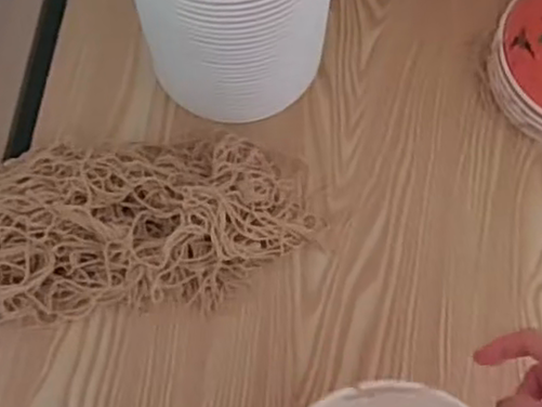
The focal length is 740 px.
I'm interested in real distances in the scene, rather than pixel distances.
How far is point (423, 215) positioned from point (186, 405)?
0.266 meters

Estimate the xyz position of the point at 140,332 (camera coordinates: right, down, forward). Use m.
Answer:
(-0.112, 0.111, 0.630)

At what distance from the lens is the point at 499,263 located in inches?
25.89

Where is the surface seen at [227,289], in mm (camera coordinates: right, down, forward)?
(-38, 75, 641)

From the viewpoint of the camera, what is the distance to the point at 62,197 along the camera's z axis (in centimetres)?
61.0

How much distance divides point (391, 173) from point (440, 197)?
5.0cm

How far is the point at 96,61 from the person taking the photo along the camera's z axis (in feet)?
2.345

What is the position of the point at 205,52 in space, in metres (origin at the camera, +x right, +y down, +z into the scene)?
(-0.052, -0.118, 0.578)

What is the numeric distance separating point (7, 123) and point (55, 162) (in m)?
0.105

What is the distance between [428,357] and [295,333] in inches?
4.51

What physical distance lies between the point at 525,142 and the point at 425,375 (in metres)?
0.239

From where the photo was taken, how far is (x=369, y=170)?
684 millimetres

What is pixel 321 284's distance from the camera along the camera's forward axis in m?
0.648

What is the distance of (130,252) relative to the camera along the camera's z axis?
601 millimetres

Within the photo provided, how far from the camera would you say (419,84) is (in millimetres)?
709

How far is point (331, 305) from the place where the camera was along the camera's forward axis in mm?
644

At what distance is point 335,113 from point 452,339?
23.2cm

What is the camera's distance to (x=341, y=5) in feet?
2.400
